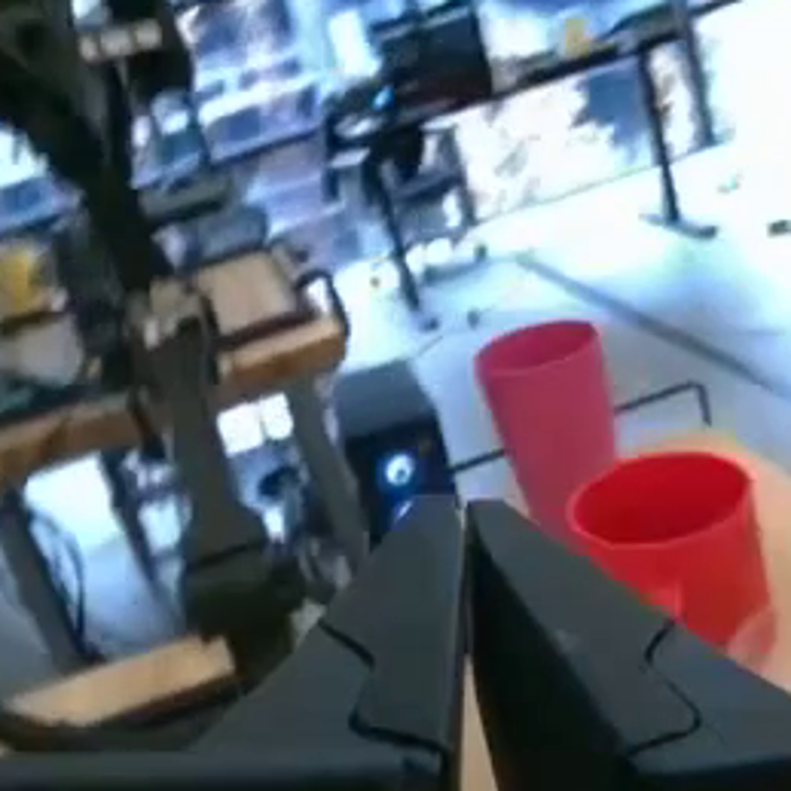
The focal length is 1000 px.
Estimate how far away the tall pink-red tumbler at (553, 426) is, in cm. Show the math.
Real span ≈ 6.6 cm
Opposite edges: (501, 446), (608, 407)
Span in the image = √((608 - 501)² + (446 - 407)²) = 114 px
Depth = focal length · real span / span in the image = 1000 · 6.6 / 114 = 57.9 cm
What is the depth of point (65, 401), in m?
1.82
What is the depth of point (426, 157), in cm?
468.6
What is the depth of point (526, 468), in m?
0.60
